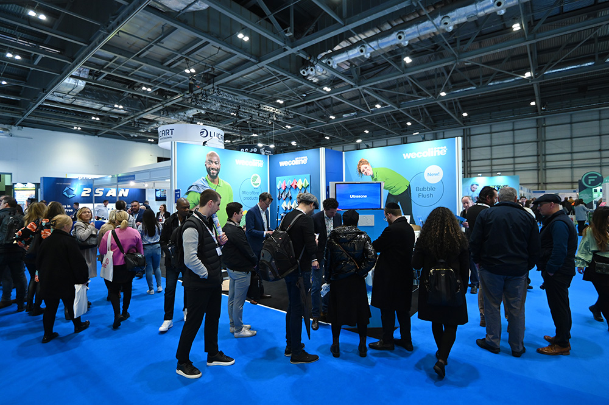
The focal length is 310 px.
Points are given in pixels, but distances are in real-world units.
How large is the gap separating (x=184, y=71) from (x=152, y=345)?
8.71 meters

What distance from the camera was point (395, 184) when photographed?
7410mm

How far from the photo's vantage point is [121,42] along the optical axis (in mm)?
8047

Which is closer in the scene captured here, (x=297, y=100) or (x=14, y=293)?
(x=14, y=293)

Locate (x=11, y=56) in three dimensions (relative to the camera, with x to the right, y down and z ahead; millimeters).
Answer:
(-7409, -3700, 7961)

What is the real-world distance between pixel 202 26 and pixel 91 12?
217 centimetres

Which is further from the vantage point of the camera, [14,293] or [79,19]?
[79,19]

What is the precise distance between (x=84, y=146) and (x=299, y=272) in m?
17.9

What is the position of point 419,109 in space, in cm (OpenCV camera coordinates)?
(546, -441, 1487)

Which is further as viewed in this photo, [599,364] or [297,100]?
[297,100]

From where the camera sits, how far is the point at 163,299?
4.73 m

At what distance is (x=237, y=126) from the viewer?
1459cm

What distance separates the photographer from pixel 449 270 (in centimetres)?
247

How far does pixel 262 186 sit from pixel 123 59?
538cm

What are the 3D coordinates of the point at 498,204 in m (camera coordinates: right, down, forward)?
(1.76, 0.02, 2.85)

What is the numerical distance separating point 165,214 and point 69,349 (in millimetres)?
3412

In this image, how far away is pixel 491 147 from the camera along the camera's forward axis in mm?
16750

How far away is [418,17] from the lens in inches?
271

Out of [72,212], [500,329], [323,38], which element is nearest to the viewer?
[500,329]

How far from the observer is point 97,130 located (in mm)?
16359

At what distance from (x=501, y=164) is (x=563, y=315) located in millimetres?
16304

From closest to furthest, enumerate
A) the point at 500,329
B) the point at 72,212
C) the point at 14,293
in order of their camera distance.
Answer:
the point at 500,329 → the point at 14,293 → the point at 72,212

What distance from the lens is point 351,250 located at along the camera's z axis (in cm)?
267
